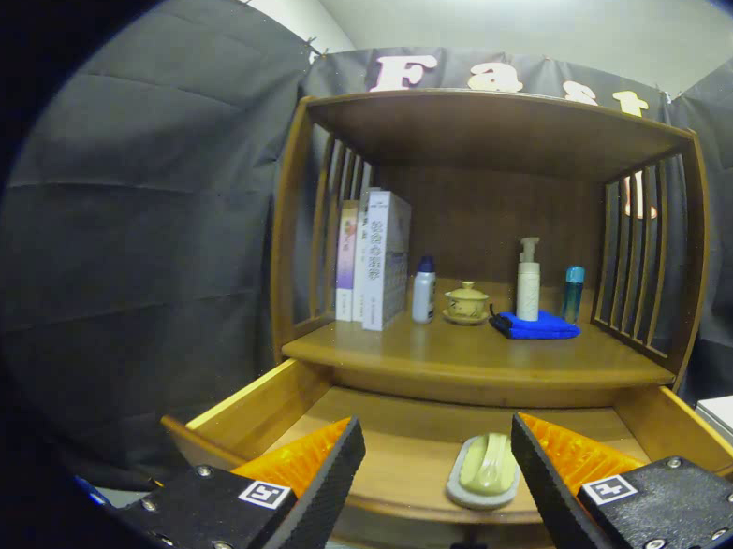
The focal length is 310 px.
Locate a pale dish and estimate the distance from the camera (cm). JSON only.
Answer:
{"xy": [483, 484], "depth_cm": 20.3}

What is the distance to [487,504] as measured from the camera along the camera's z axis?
0.189 metres

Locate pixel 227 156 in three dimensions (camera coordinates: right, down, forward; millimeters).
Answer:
(-507, -464, 914)

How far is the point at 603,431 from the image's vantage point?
28.3 centimetres

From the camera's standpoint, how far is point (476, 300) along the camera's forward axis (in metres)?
0.513

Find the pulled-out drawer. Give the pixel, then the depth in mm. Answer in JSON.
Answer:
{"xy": [406, 452], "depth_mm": 316}

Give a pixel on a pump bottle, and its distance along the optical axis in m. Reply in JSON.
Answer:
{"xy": [528, 280], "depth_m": 0.512}

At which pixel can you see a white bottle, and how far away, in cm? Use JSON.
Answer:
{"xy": [423, 289], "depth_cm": 52.9}

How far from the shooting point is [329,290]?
53.1 cm

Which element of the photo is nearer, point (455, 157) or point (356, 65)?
point (455, 157)

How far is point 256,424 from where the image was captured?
295 mm

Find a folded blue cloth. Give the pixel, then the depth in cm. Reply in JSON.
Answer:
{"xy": [535, 325], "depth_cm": 44.5}

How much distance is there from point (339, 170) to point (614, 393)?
630 millimetres

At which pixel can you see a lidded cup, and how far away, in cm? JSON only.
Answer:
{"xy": [468, 302], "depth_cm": 51.6}

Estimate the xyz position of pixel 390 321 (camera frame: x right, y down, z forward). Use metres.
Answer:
(0.042, 0.095, 0.535)

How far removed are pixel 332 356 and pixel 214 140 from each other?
3.092 feet

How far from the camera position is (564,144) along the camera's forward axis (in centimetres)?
35.9

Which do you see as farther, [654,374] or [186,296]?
[186,296]

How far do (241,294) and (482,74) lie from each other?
4.517ft

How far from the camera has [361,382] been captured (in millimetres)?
478

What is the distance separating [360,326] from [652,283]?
483mm

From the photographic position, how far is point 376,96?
32.7 centimetres

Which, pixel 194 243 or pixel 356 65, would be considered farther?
pixel 356 65
